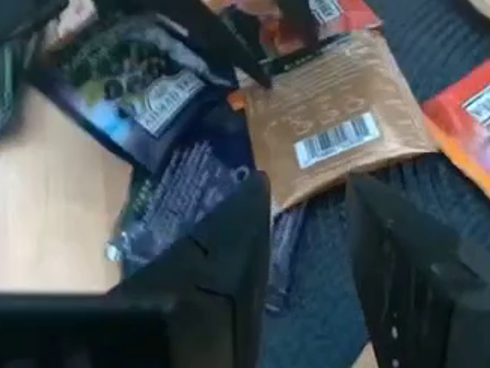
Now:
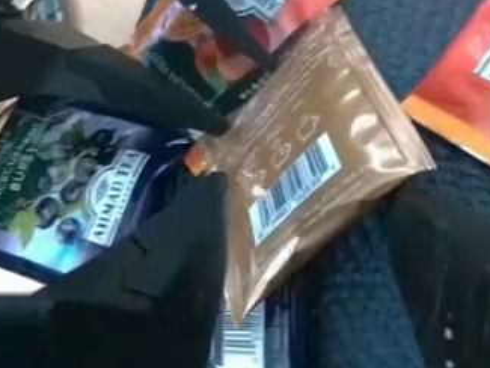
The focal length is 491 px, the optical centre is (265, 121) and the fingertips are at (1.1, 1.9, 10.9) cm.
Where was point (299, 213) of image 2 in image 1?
[343, 156]
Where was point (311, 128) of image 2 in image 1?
[357, 106]
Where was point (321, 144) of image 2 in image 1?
[365, 118]
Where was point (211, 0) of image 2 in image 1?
out of view
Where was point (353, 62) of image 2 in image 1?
[393, 74]
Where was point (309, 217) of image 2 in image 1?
[350, 160]
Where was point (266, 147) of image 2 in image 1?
[312, 107]
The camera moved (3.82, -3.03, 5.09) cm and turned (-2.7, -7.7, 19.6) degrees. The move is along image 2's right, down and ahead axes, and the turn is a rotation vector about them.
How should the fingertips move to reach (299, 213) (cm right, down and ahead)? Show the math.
Same point in image 1: (343, 156)
Lens distortion: small
With the camera's turn undone = (343, 156) rotated by (2.7, 7.7, -19.6) degrees = (415, 93)
Disparity in y = 93 - 213 = -120 px
Pixels from centre = 93 - 121 = -28 px
Depth = (focal length * move down - pixels from centre * move ahead) / disparity = (491 * (-3.03) - (-28) * 5.09) / (-120) = (-1487.73 - (-142.52)) / (-120) = -1345.21 / (-120) = 11.2 cm
Right of the camera = (x - centre x) * depth / focal length = (299 - 265) * 11.2 / 491 = 0.8 cm
Down from the camera = (y - centre y) * depth / focal length = (213 - 121) * 11.2 / 491 = 2.1 cm
Offset = (right, down, depth) - fingertips = (0.8, 2.1, 11.2) - (1.1, 1.9, 10.9) = (-0.3, 0.2, 0.3) cm
Would the fingertips close on that exact spot? yes
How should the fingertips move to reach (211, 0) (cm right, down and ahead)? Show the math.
Same point in image 1: out of view, so can't triangulate
Depth ~ 14.8 cm
Right of the camera = (x - centre x) * depth / focal length = (211 - 265) * 14.8 / 491 = -1.6 cm
Down from the camera = (y - centre y) * depth / focal length = (0 - 121) * 14.8 / 491 = -3.6 cm
Offset = (right, down, depth) - fingertips = (-1.6, -3.6, 14.8) - (1.1, 1.9, 10.9) = (-2.7, -5.5, 3.9) cm
Would the fingertips close on that exact spot? no
